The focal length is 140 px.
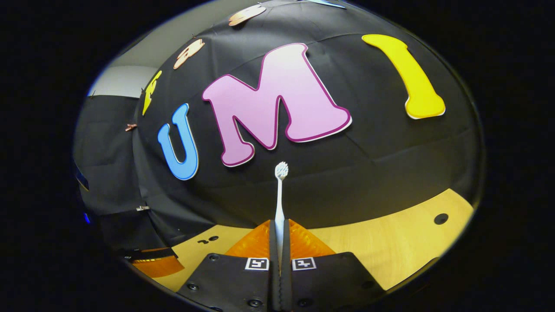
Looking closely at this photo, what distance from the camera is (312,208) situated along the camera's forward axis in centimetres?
37.5

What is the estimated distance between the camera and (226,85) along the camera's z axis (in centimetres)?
32.6

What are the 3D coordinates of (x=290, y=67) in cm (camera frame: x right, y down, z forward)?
(3.0, -25.2, 26.4)

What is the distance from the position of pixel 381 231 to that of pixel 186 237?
1.03 metres

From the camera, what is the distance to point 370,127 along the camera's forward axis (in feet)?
0.82

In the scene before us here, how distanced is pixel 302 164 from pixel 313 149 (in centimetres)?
5.0

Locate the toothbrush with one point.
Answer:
[280, 203]

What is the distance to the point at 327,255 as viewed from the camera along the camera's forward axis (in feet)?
0.20

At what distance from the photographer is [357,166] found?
0.29m

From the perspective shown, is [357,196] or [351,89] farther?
[357,196]

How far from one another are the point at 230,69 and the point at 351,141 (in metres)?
0.40

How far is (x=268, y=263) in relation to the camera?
0.06 m

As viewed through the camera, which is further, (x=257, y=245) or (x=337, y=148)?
(x=337, y=148)

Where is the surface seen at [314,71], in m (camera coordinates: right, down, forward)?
(0.083, -0.231, 0.252)

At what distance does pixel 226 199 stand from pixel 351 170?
435 millimetres

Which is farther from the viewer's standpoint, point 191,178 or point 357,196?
point 191,178

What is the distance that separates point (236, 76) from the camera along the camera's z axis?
0.31 m

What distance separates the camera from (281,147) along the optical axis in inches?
13.17
